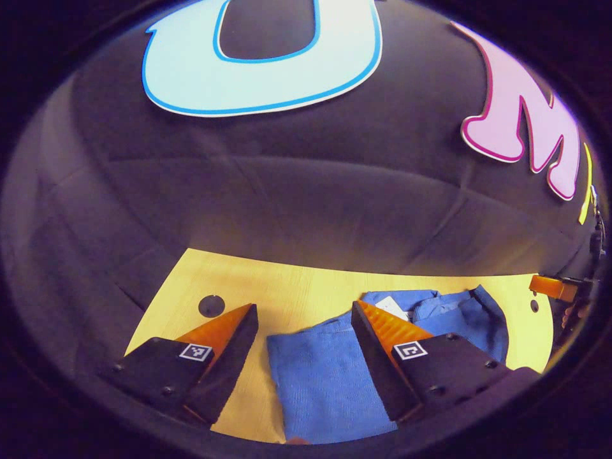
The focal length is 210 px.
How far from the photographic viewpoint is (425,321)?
30.2 centimetres

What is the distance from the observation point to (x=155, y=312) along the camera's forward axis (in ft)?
1.041

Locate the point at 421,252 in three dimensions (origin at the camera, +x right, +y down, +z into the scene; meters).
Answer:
(0.227, 0.049, 0.354)

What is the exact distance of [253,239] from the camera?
0.376m

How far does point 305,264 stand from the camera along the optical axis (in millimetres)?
419

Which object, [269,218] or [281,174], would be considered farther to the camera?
[269,218]

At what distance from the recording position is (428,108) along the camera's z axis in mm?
161

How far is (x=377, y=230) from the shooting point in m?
0.323

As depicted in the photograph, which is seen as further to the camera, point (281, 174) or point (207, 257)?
point (207, 257)

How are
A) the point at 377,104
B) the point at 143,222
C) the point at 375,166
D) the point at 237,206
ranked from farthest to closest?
the point at 143,222
the point at 237,206
the point at 375,166
the point at 377,104

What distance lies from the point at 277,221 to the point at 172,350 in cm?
28.0

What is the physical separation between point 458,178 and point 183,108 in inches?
14.65

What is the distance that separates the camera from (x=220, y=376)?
6.3 cm

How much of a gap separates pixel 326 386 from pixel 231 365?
263mm

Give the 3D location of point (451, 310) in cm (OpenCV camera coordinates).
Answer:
(31.4, 19.4, 32.1)

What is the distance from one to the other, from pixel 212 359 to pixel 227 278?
354 mm

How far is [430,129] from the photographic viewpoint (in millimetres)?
180

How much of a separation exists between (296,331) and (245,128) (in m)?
0.360

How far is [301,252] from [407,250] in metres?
0.206

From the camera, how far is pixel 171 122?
197 mm

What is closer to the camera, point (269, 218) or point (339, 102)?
point (339, 102)

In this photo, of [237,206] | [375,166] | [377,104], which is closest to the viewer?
[377,104]

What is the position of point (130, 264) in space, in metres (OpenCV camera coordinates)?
(-0.545, 0.118, 0.449)
